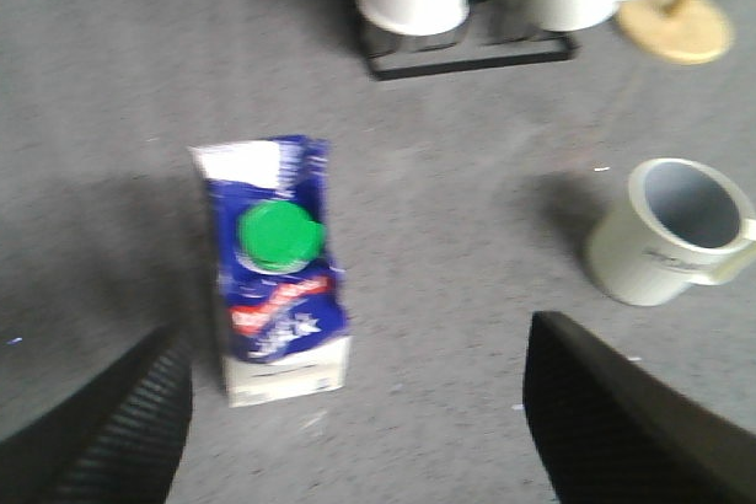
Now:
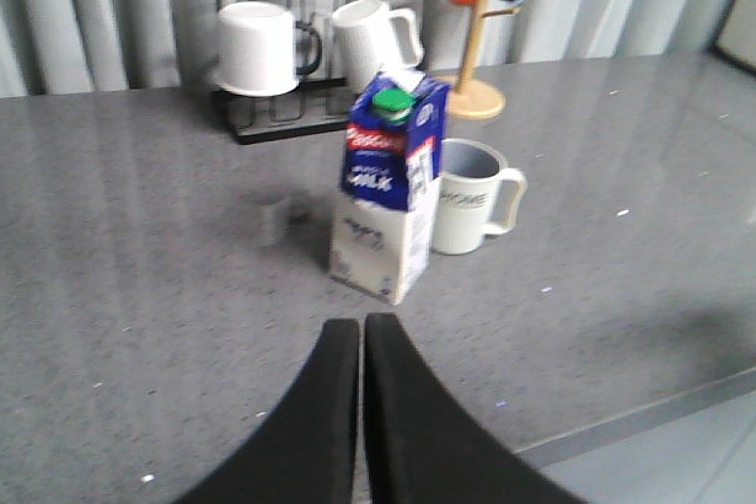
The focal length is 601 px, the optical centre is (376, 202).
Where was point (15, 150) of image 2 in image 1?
[111, 62]
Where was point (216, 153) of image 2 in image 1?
[346, 91]
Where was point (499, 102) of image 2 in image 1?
[722, 36]
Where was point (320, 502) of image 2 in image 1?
on the gripper
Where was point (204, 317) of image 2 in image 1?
hidden
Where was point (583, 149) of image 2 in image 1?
out of view
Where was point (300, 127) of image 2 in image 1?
[457, 61]
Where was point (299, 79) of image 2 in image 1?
[465, 3]
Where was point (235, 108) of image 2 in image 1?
hidden
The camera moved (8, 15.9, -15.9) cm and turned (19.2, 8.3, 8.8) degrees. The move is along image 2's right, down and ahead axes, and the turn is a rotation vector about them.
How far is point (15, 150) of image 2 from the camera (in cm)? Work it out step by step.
Same point in image 1: (111, 62)
Lens distortion: small
With the camera's turn undone = (111, 62) rotated by (-19.2, -8.3, -8.8) degrees = (-2, 315)
Parallax in y = 315 - 150 = 165 px
Pixels from centre = 315 - 202 = 113 px
Depth = (focal length * move down - pixels from centre * move ahead) / parallax = (601 * 15.9 - 113 * (-15.9)) / 165 = (9555.9 - (-1796.7)) / 165 = 11352.6 / 165 = 68.8 cm
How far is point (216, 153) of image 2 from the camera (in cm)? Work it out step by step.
Same point in image 1: (346, 91)
Lens distortion: small
With the camera's turn undone = (346, 91) rotated by (-19.2, -8.3, -8.8) degrees = (256, 307)
Parallax in y = 307 - 153 = 154 px
Pixels from centre = 307 - 202 = 105 px
Depth = (focal length * move down - pixels from centre * move ahead) / parallax = (601 * 15.9 - 105 * (-15.9)) / 154 = (9555.9 - (-1669.5)) / 154 = 11225.4 / 154 = 72.9 cm
